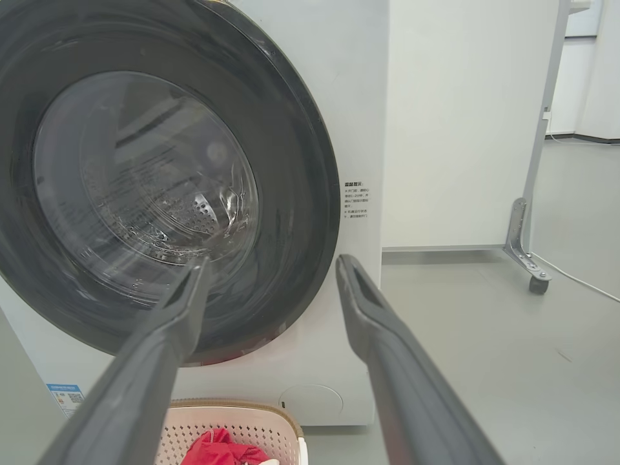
How far from point x=260, y=124 is point x=512, y=180? Answer in centimeters. About 89.4 cm.
How far from point x=527, y=274 is point x=150, y=152? Answer in centimeters. About 107.8 cm.
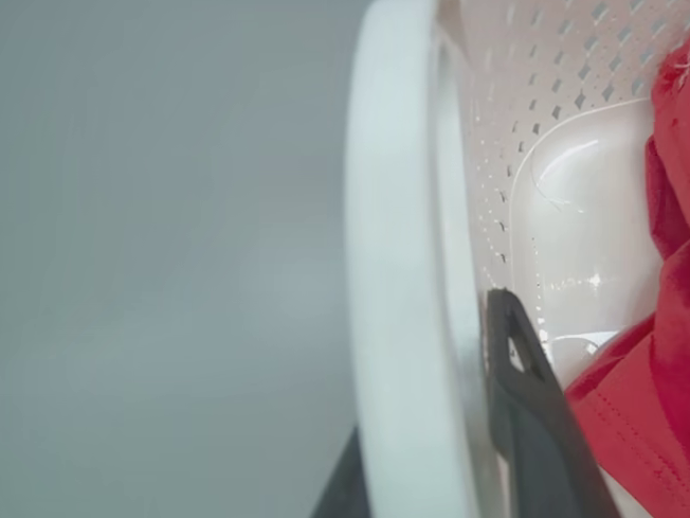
How far from point x=74, y=378 is point x=685, y=342? Answer in centimeters. About 37.7 cm.
How far from point x=184, y=488 is point x=231, y=431? Answer in centimeters. About 5.2 cm.
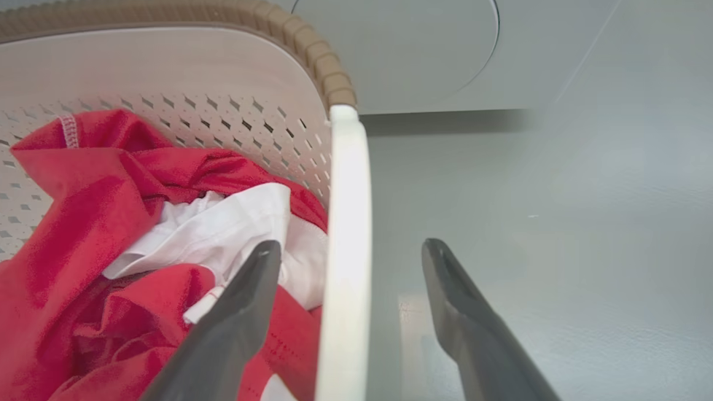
How far from point x=238, y=57 is point x=80, y=40? Answer in centimeters. About 7.9 cm.
How far from point x=47, y=154 is point x=34, y=158? Answer in centimeters. About 0.6 cm.
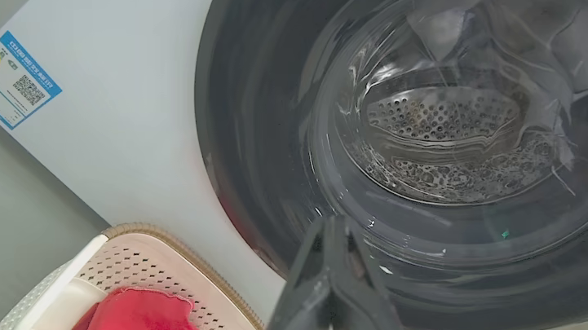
How far from point x=137, y=193 is point x=523, y=33? Answer in centimeters. About 39.3 cm.
How far from point x=421, y=116 is point x=470, y=169? Answer in centimeters. About 7.5 cm.
